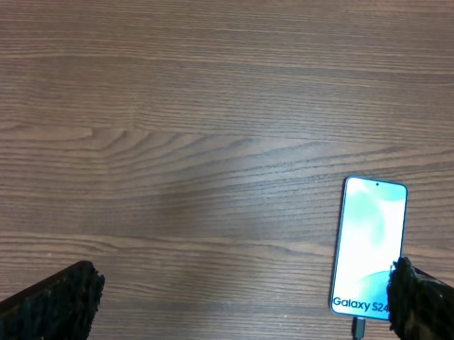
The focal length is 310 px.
(1) What's the lateral misalignment of the phone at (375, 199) relative to the jaws?
Solution: right 148 millimeters
(2) Distance from the jaw tips to the phone along the approach axis?
Solution: around 238 millimeters
